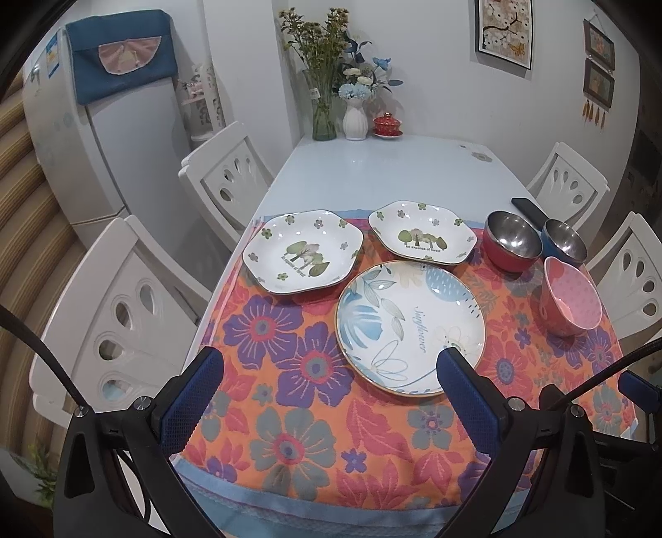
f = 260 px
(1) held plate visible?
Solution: nope
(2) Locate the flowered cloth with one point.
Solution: 290,414
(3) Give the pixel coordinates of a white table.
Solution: 372,174
